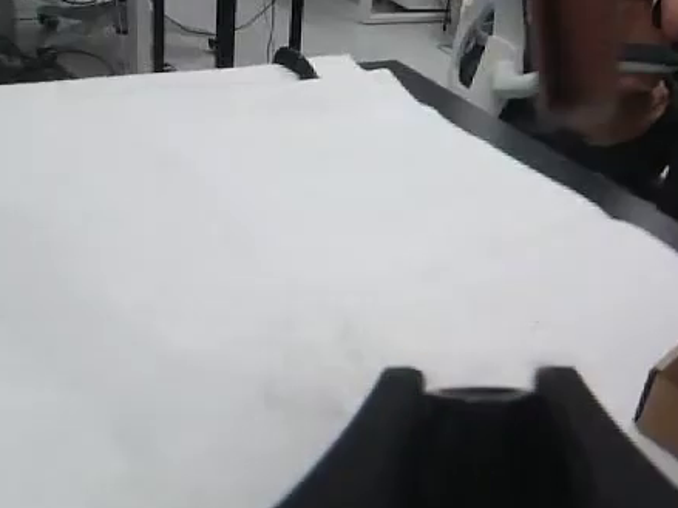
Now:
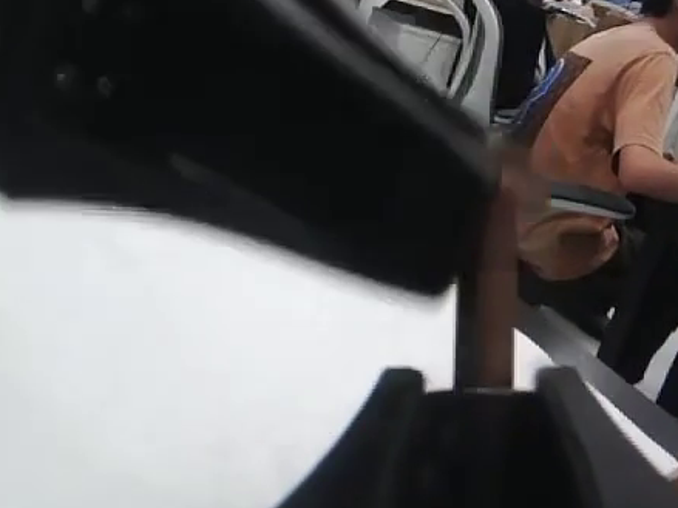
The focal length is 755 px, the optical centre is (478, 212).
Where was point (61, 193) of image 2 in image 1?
moved
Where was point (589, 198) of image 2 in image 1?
[632, 55]
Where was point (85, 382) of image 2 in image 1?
[151, 275]
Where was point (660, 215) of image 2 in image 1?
out of view
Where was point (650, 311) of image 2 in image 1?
out of view
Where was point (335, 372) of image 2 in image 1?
[391, 245]
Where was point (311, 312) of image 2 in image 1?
[359, 192]
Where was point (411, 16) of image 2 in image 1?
out of view
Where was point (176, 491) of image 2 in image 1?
[253, 365]
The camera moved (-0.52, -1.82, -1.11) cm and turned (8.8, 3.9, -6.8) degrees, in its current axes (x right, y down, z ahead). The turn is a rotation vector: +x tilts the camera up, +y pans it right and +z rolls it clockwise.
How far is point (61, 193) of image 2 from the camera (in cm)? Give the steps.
Same point in image 1: it moved, so can't triangulate
Depth by eye ≈ 12.5 cm
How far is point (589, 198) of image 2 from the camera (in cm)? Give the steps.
Same point in image 1: (632, 55)
Lens distortion: small
Without the rotation = (632, 55) rotated by (-8.8, -3.9, 6.8) degrees = (587, 190)
Parallax in y = 190 - 198 = -8 px, too small to triangulate
Depth by eye ≈ 155.5 cm
